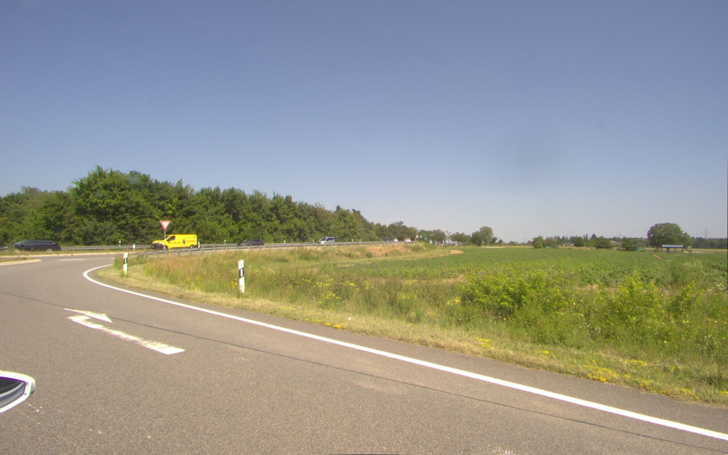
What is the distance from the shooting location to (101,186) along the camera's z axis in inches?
1837

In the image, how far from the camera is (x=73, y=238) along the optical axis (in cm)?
4718

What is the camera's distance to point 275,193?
73.6m

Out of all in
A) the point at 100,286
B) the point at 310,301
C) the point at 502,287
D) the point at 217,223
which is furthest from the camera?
the point at 217,223

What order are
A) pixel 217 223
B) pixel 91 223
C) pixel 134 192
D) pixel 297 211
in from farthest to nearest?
pixel 297 211 > pixel 217 223 > pixel 134 192 > pixel 91 223

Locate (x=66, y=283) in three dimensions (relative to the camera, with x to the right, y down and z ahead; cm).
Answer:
(-1040, 165, 1298)

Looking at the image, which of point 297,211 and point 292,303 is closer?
point 292,303

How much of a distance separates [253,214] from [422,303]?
60175 millimetres

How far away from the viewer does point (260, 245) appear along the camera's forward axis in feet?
152

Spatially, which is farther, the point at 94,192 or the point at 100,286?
the point at 94,192

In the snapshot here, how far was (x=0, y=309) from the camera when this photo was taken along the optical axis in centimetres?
794

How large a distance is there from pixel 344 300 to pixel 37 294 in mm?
8372

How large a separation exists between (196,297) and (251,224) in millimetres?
57836

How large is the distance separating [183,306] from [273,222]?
203ft

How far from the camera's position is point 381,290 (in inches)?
424

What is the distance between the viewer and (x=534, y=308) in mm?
7959

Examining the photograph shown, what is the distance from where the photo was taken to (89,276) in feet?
52.1

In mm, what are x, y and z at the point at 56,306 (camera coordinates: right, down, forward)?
(-6827, 1547, 8261)

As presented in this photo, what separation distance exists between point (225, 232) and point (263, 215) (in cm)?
1139

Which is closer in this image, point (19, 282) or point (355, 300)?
point (355, 300)

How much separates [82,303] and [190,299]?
7.58ft

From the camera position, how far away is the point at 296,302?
36.7ft

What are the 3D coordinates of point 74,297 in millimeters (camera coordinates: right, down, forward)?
(-7718, 1596, 9895)
